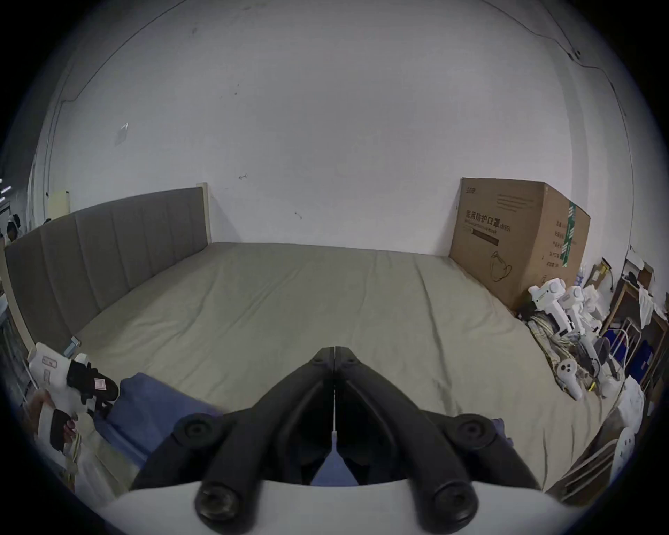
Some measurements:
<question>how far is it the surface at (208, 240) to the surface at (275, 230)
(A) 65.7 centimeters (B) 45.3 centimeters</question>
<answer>(B) 45.3 centimeters</answer>
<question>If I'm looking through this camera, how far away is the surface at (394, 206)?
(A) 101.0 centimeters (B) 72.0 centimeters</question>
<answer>(A) 101.0 centimeters</answer>
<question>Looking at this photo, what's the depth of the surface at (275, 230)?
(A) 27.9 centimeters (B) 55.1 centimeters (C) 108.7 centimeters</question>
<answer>(C) 108.7 centimeters</answer>
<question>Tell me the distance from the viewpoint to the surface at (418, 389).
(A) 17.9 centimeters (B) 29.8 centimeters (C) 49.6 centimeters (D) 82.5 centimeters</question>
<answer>(B) 29.8 centimeters</answer>
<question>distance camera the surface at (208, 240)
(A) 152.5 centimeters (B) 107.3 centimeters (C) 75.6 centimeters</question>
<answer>(B) 107.3 centimeters</answer>
